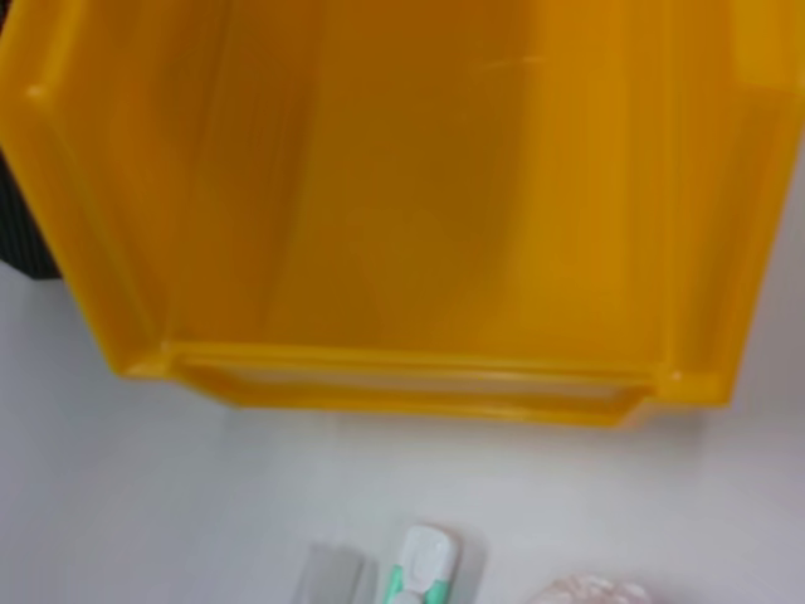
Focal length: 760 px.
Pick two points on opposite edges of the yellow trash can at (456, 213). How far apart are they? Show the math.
Actual span ~ 14.1 cm
Endpoints: (33, 213), (780, 213)
Apparent span = 780 - 33 = 747 px
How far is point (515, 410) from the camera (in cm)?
18.9
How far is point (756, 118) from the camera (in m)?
0.13
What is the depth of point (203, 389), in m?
0.19
